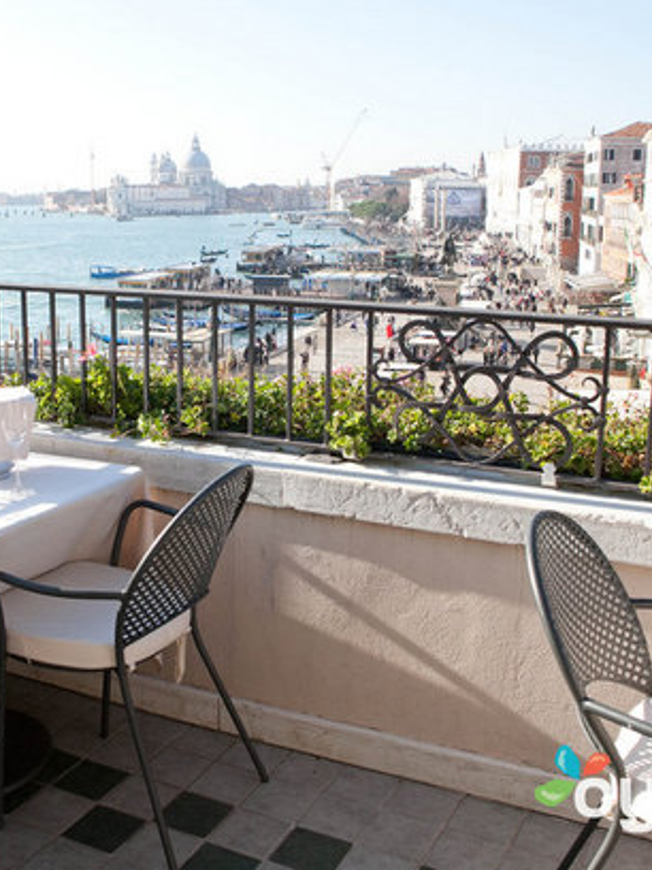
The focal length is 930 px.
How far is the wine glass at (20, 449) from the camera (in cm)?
365.0
